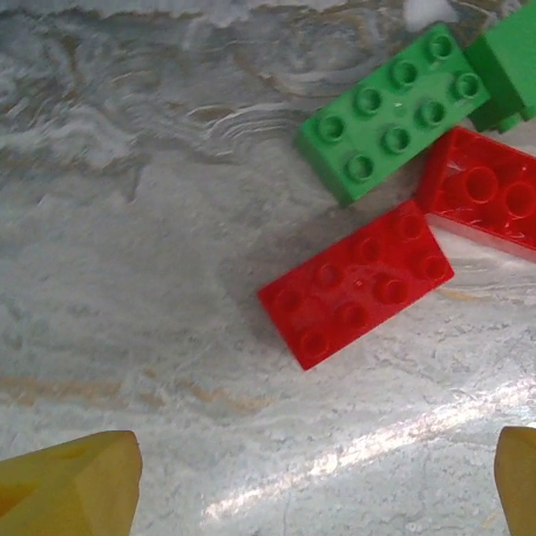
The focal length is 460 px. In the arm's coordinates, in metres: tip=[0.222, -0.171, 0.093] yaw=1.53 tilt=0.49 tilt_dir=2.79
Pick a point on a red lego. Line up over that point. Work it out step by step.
Red lego: at (357, 282)
Where the gripper would land: (281, 380)
Error right in the image ~ 0.024 m
Error up in the image ~ 0.036 m
Image right, in the arm's axes = (cos(yaw), sin(yaw)) = (cos(1.53), sin(1.53)) = (0.041, 0.999)
Image up, in the arm's axes = (-sin(yaw), cos(yaw)) = (-0.999, 0.041)
Move = error right * image right + error up * image up = 0.024 * (0.041, 0.999) + 0.036 * (-0.999, 0.041) = (-0.035, 0.025) m
New position = tip + move = (0.222, -0.171) + (-0.035, 0.025) = (0.187, -0.146) m
Length of the move = sqrt((-0.035)**2 + 0.025**2) = 0.043 m
Lined up before the move (within 0.02 m)? 0.043 >= 0.02, so no
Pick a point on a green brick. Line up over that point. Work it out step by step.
Green brick: at (392, 112)
Where the gripper would land: (281, 380)
Error right in the image ~ 0.036 m
Error up in the image ~ 0.095 m
Image right, in the arm's axes = (cos(yaw), sin(yaw)) = (cos(1.53), sin(1.53)) = (0.041, 0.999)
Image up, in the arm's axes = (-sin(yaw), cos(yaw)) = (-0.999, 0.041)
Move = error right * image right + error up * image up = 0.036 * (0.041, 0.999) + 0.095 * (-0.999, 0.041) = (-0.093, 0.040) m
New position = tip + move = (0.222, -0.171) + (-0.093, 0.040) = (0.129, -0.131) m
Length of the move = sqrt((-0.093)**2 + 0.040**2) = 0.101 m
Lined up before the move (within 0.02 m)? 0.101 >= 0.02, so no
